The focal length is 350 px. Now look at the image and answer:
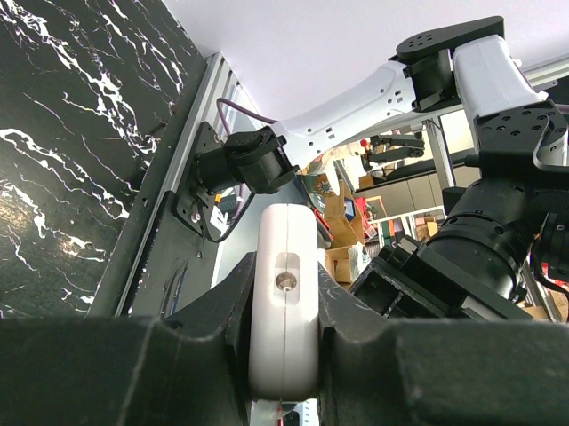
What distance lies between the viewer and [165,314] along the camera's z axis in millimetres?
417

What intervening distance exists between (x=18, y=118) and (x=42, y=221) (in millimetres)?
97

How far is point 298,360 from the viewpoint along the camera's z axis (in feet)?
0.251

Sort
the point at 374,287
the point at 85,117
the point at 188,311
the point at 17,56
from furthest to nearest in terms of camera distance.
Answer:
the point at 85,117
the point at 17,56
the point at 374,287
the point at 188,311

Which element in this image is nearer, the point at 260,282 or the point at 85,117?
the point at 260,282

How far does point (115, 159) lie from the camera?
1.322 ft

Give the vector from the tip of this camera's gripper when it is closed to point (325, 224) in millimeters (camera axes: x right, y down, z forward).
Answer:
(109, 4, 776)

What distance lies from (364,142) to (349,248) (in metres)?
1.719

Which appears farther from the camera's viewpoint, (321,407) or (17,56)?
(17,56)

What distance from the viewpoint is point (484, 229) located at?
219 mm

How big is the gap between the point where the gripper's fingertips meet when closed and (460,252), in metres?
0.124

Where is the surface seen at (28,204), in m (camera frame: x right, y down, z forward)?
(-0.228, -0.010, 0.303)

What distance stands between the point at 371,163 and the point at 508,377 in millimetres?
1525

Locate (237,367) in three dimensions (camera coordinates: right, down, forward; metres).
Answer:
(-0.011, 0.036, 0.081)

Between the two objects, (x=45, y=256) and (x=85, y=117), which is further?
(x=85, y=117)

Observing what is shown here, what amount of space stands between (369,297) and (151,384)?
0.179 meters

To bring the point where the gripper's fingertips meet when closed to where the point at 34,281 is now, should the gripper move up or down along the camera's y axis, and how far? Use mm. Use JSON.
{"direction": "down", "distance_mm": 37}

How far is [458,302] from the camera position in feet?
0.615

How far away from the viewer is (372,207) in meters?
4.475

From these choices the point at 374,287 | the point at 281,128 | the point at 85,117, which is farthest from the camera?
the point at 281,128

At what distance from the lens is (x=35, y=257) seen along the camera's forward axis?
29.8cm

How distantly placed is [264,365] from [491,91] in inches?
14.29

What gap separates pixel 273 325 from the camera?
0.262 feet

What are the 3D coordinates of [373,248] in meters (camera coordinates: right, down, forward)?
(1.038, 0.375, 4.085)

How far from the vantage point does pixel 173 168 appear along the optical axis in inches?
19.71

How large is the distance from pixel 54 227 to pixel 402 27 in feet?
2.182

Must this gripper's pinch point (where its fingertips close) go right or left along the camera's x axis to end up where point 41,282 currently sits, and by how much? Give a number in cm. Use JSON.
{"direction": "left", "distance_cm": 21.1}
